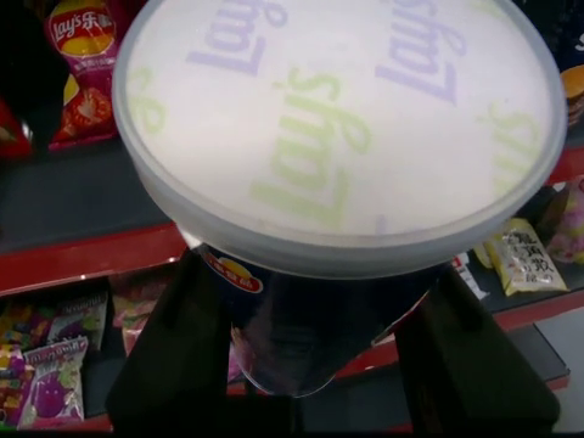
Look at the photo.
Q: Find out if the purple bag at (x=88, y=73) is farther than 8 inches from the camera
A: Yes
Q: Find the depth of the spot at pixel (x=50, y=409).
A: 24.8 inches
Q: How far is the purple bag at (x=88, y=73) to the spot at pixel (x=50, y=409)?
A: 21.3 inches
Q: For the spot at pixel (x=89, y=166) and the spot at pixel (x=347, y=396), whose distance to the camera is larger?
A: The spot at pixel (x=347, y=396)
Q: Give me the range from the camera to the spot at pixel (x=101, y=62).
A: 17.7 inches
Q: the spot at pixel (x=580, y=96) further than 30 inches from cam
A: No
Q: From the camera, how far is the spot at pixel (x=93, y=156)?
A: 18.7 inches
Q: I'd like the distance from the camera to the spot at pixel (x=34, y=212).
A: 15.7 inches
